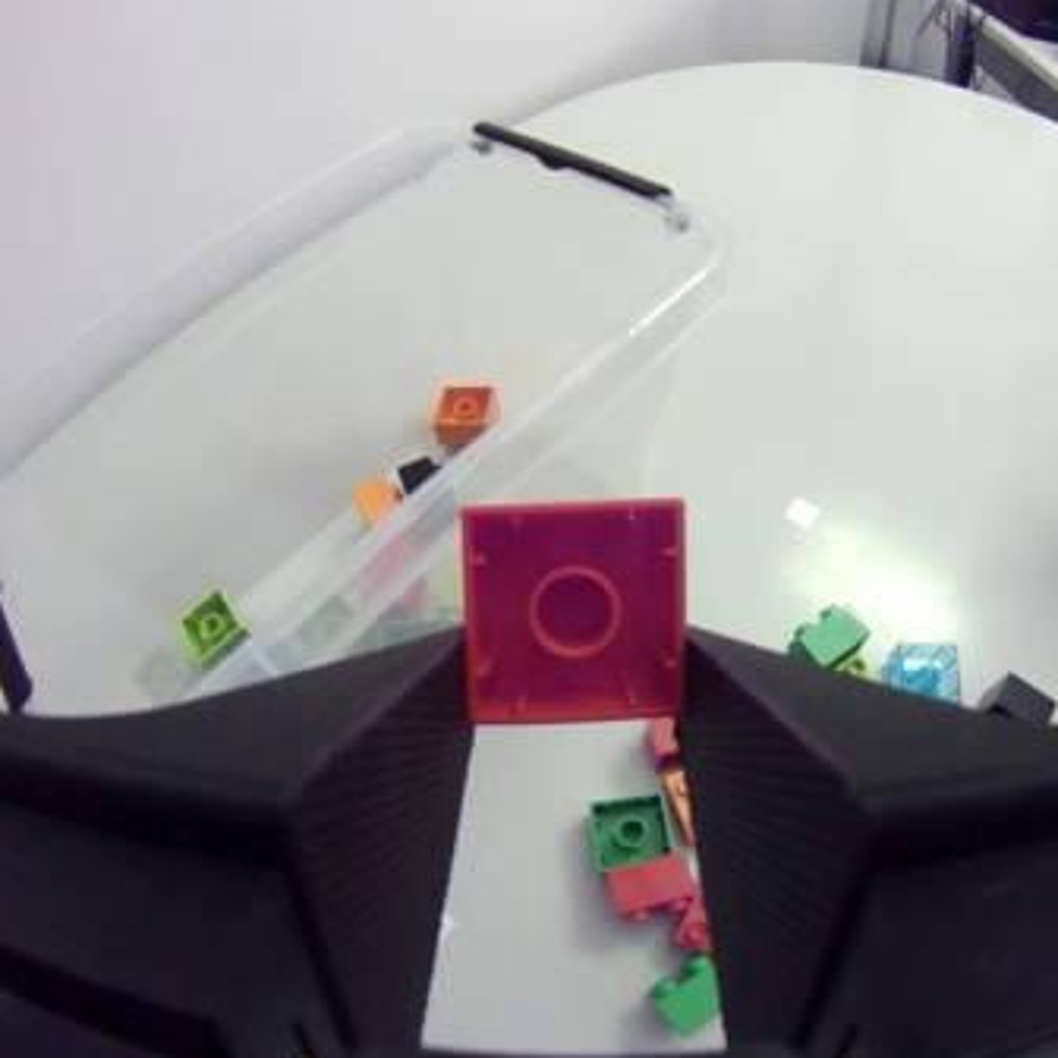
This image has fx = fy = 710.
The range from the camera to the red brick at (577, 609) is 10.0 centimeters.
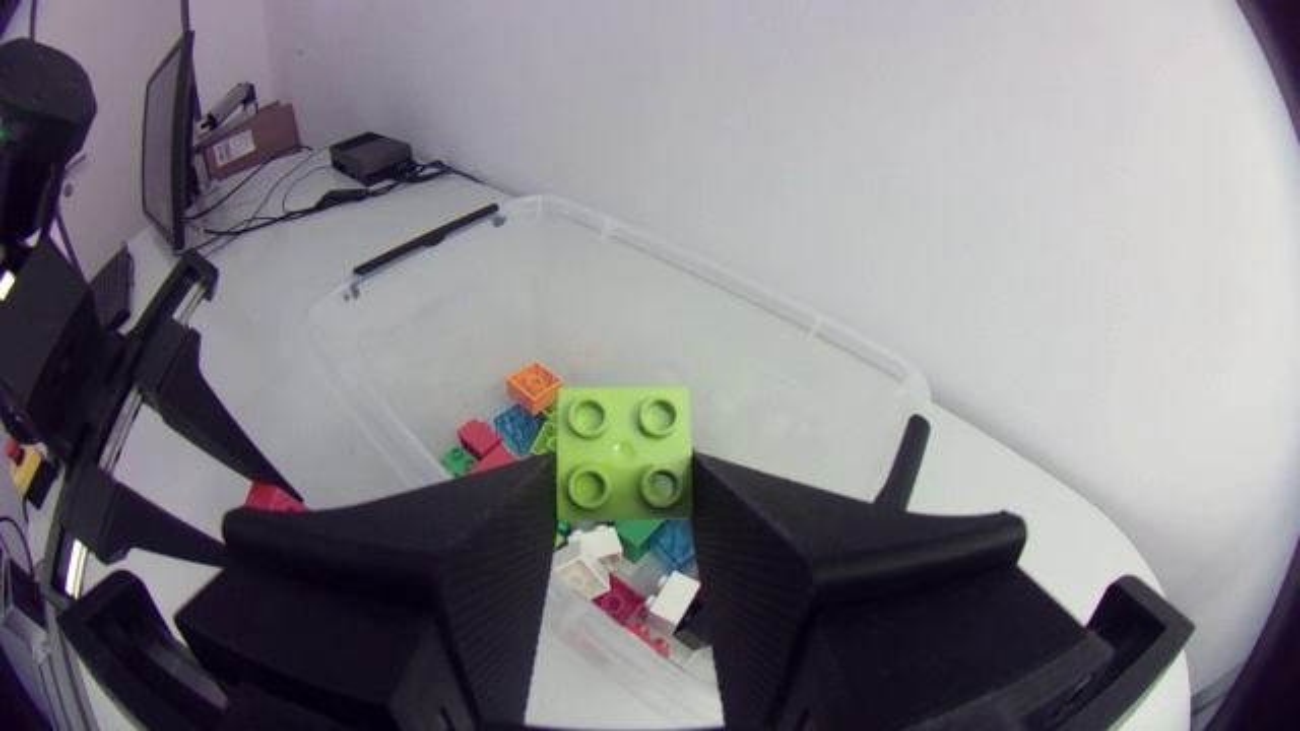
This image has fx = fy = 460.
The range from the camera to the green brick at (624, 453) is 10.0 centimeters.
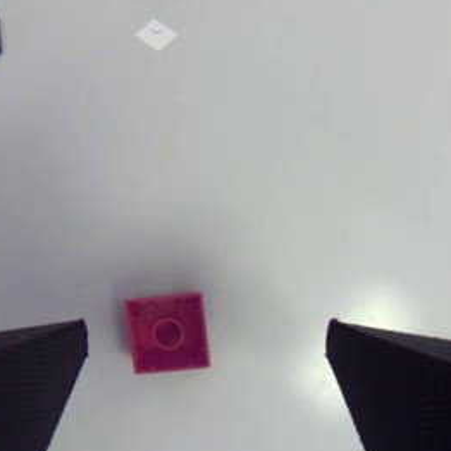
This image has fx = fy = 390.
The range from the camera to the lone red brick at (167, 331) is 16.2 centimeters.
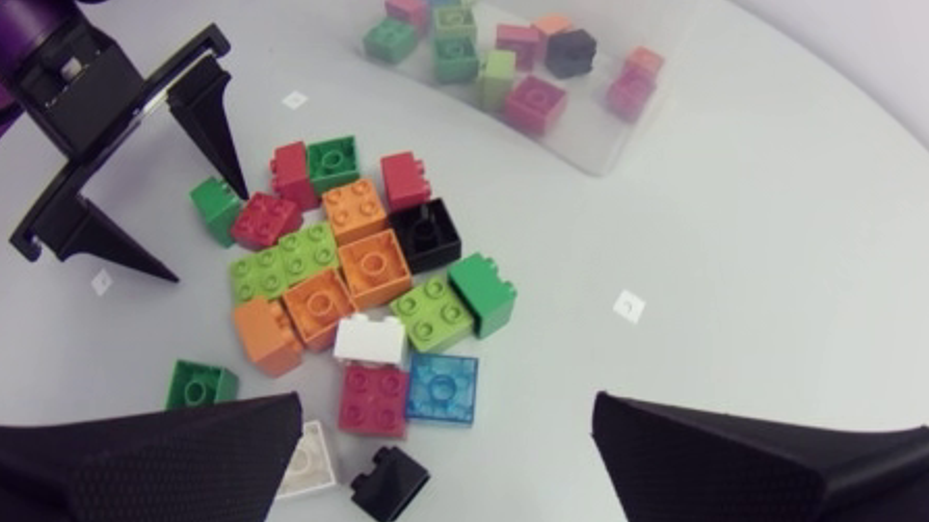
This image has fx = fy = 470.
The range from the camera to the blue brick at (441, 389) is 21.8 centimeters.
